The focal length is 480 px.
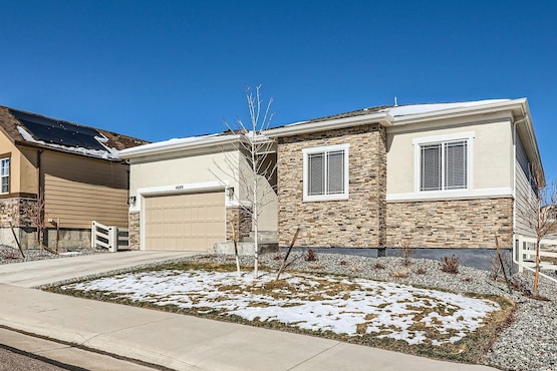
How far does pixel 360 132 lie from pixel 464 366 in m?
10.2

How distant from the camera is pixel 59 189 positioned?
21.5 meters

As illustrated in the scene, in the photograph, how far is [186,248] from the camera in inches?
744

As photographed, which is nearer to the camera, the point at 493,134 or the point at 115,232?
the point at 493,134

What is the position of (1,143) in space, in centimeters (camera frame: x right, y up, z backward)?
(-1216, 183, -2128)

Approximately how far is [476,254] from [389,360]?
347 inches

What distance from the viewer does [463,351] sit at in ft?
20.6

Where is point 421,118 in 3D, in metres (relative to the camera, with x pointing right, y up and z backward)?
(4.35, 2.04, -14.51)

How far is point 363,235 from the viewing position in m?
14.9

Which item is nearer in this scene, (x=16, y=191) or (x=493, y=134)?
(x=493, y=134)

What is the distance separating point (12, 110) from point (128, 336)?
64.9 feet

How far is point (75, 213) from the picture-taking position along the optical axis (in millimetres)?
22027

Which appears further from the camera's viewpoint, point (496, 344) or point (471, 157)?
point (471, 157)

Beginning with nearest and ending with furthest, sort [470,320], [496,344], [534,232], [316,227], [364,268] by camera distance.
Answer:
[496,344] < [470,320] < [364,268] < [316,227] < [534,232]

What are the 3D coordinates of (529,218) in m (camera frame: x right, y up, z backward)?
(9.05, -1.18, -17.03)

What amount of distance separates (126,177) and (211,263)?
12.2 meters

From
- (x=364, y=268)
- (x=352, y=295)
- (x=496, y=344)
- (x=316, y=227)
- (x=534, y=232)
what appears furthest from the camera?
(x=534, y=232)

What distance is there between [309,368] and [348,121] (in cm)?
1049

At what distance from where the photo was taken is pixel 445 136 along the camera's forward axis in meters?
14.4

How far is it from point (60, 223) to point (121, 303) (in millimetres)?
13298

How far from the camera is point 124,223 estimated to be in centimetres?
2469

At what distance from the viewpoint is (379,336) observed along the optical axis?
275 inches

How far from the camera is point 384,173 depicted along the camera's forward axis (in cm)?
1531
